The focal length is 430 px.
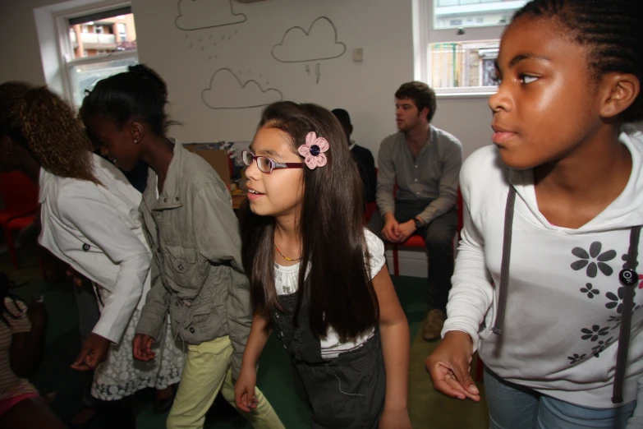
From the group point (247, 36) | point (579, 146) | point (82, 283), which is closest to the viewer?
point (579, 146)

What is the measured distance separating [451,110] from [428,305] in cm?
151

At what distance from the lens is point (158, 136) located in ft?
5.22

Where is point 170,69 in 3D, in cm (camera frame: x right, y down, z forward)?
(-156, -150, 445)

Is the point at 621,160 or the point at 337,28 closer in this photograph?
the point at 621,160

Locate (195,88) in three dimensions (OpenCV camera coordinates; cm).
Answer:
(-128, -127, 435)

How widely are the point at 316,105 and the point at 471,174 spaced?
0.48 meters

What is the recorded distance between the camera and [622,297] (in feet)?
2.75

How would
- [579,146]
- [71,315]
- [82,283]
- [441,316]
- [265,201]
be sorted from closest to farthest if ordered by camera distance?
1. [579,146]
2. [265,201]
3. [82,283]
4. [441,316]
5. [71,315]

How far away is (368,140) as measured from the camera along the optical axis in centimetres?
360

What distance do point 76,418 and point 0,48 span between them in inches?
216

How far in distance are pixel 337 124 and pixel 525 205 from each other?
1.77ft

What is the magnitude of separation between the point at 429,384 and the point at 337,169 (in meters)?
1.59

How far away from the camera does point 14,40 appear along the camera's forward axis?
542 cm

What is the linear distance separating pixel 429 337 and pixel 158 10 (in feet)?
13.3

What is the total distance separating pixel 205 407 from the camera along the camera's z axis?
1.54 m

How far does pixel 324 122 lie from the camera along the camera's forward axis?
1183 millimetres

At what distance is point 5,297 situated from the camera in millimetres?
1609

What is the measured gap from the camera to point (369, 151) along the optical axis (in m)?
3.46

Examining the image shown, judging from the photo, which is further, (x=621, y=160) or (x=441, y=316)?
(x=441, y=316)

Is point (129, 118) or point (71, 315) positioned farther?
point (71, 315)

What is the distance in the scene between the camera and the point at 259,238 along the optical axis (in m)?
1.31

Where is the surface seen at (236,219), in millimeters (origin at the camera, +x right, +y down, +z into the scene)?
(-304, 19, 1532)
